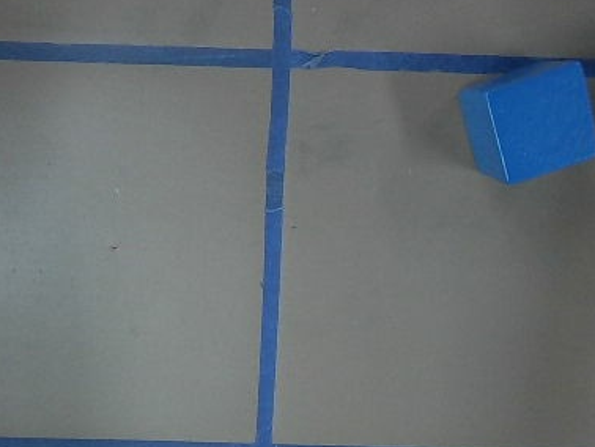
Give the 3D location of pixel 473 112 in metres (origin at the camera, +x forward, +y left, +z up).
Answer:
(0.404, -0.093, 0.059)

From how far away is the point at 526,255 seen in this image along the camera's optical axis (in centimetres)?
44.3

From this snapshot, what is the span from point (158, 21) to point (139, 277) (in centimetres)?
14.5

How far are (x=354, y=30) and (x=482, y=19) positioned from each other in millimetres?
70

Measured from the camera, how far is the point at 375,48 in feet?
1.361

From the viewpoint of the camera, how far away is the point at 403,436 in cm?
46.1

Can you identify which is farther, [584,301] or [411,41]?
[584,301]

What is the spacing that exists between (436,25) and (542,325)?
0.188m

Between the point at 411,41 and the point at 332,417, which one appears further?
the point at 332,417

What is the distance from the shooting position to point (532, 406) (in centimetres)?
46.2

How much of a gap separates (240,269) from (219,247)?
1.8cm

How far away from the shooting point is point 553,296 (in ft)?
1.474

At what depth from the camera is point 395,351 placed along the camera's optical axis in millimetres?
450

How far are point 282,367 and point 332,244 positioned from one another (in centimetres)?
8.3

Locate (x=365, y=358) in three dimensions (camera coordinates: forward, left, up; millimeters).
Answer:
(449, -42, -83)

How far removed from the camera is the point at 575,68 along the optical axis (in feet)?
1.231

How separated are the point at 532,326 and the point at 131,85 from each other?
0.277 metres

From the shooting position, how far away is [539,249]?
443 millimetres

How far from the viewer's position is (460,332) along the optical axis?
450mm

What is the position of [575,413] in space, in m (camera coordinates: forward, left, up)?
(0.465, -0.175, -0.120)

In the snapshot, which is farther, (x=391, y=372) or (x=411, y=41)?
(x=391, y=372)
